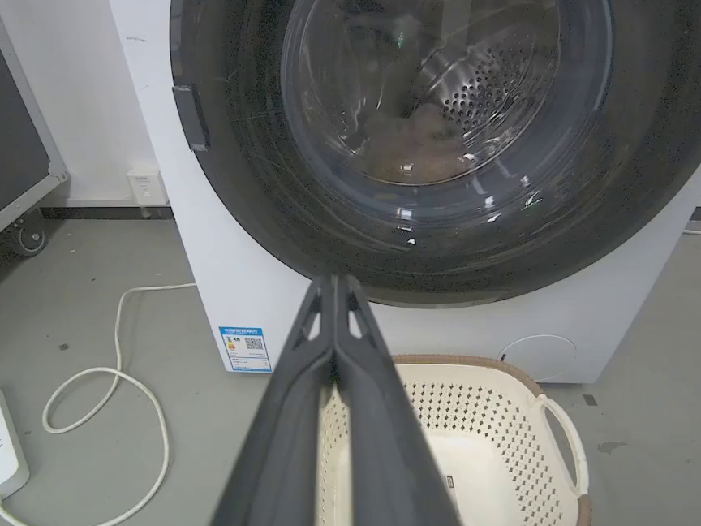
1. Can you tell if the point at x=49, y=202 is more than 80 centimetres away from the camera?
Yes
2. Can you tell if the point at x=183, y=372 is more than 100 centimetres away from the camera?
No
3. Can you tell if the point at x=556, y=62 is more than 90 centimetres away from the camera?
No
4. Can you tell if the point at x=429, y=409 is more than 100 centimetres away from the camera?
No
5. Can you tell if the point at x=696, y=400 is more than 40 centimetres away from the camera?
Yes
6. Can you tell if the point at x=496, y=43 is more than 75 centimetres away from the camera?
No
